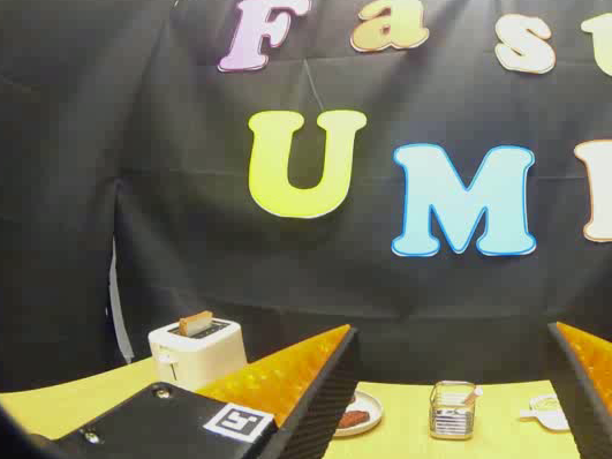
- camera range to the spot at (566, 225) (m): 0.689
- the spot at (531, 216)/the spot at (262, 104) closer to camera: spot at (531, 216)
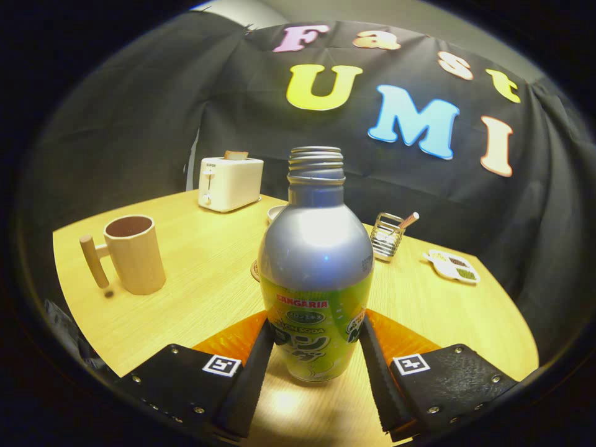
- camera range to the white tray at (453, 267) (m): 0.392
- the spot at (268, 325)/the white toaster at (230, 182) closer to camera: spot at (268, 325)
